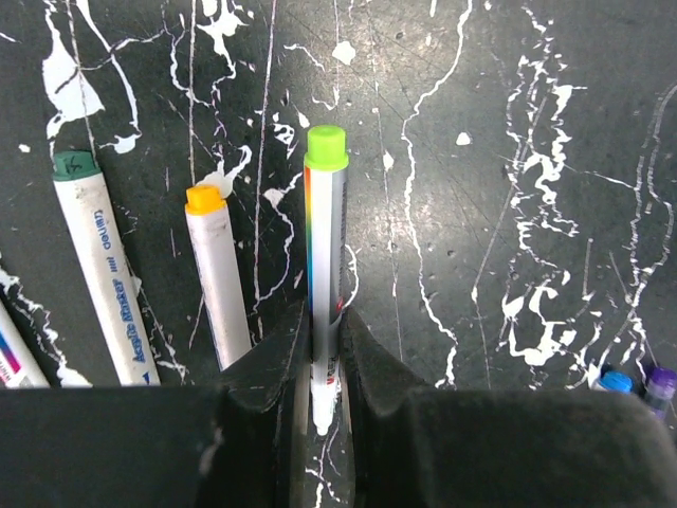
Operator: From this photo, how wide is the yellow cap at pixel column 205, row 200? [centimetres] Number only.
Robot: 1.1
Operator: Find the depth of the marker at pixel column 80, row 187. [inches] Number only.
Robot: 4.6
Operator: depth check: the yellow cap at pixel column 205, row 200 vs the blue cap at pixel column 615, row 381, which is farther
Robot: blue cap
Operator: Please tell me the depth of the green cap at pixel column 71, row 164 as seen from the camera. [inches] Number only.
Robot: 4.6
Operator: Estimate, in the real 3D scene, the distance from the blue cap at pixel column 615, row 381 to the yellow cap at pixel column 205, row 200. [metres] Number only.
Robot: 0.192
